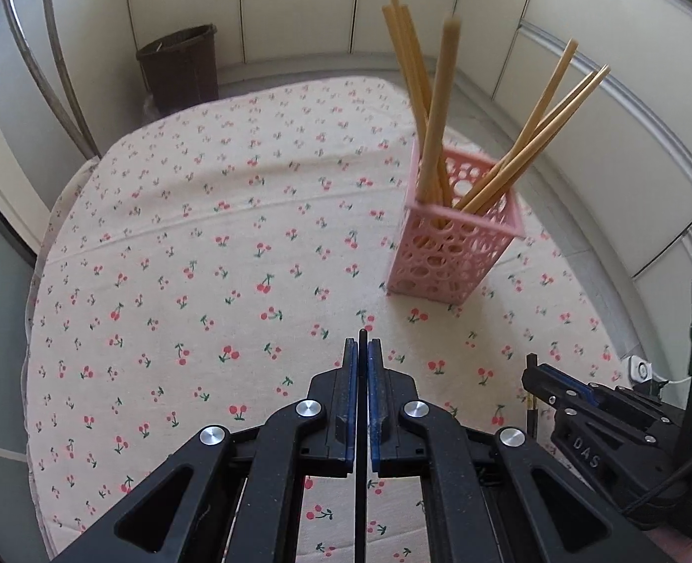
What's the depth to the spot at (249, 279) in centimeters?
Answer: 25.3 cm
What distance separates the spot at (215, 434) from the camera in centimeters?
Answer: 6.7 cm
Checking: how far is the spot at (295, 308) from my camera right now in centimeters?
Answer: 24.1 cm
